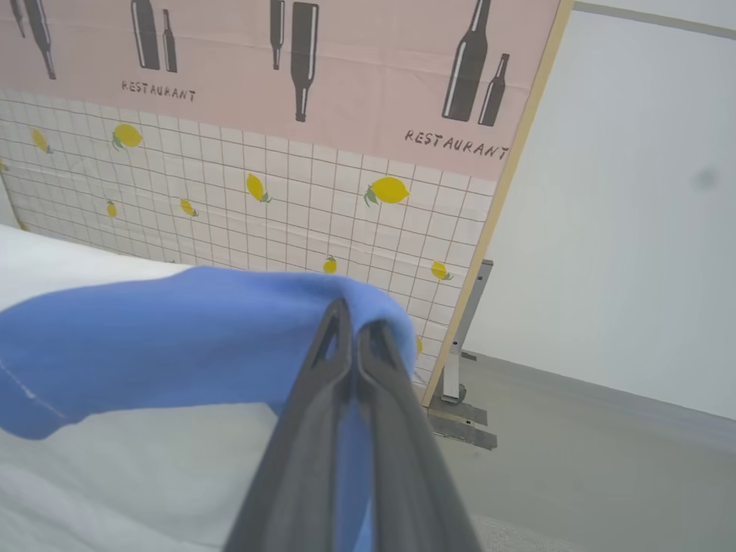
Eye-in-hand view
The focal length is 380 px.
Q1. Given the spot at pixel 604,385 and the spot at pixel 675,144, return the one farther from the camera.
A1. the spot at pixel 604,385

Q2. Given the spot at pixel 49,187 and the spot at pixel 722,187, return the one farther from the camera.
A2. the spot at pixel 49,187

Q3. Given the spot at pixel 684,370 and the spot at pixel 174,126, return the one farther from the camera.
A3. the spot at pixel 684,370

